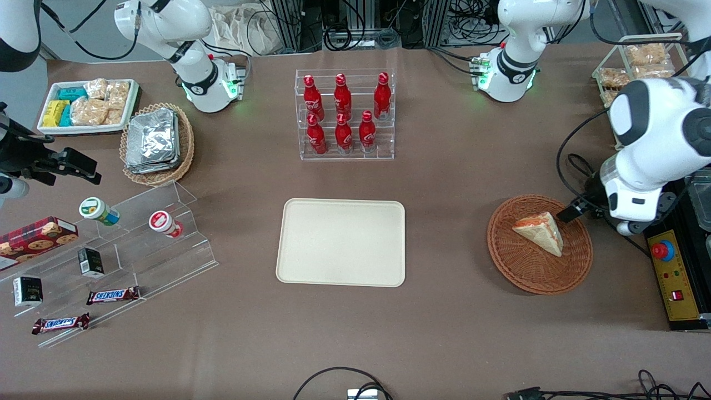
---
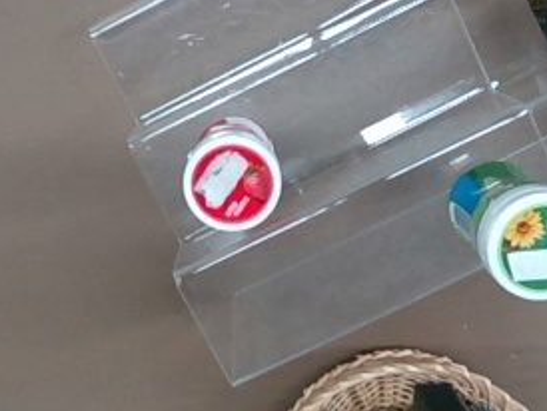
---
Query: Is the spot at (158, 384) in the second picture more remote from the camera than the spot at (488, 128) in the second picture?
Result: yes
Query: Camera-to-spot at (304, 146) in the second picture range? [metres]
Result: 0.575 metres
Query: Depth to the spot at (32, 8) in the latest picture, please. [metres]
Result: 0.549 metres
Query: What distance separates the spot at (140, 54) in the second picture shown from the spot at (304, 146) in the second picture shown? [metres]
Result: 0.135 metres
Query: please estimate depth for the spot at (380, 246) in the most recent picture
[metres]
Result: 0.573 metres
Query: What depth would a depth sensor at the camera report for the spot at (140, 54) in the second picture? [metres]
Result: 0.556 metres
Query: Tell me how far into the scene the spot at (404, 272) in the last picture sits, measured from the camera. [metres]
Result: 0.544 metres
